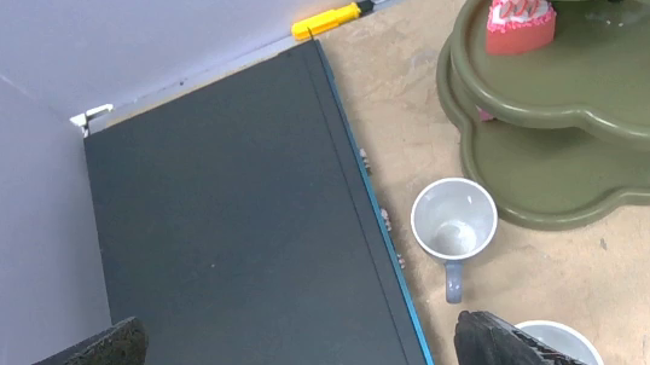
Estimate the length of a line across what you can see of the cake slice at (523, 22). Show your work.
Actual size ≈ 4.8 cm
Endpoints: (487, 18), (555, 26)
Apparent size = sqrt((555 - 487)^2 + (26 - 18)^2) = 68 px
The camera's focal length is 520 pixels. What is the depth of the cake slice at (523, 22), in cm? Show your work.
Depth = focal length * actual size / apparent size = 520 * 4.8 / 68 = 36.7 cm
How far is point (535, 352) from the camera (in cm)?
10.7
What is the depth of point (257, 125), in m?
0.54
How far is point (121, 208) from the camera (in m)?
0.55
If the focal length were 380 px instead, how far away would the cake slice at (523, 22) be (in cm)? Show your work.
Depth = focal length * actual size / apparent size = 380 * 4.8 / 68 = 26.8 cm
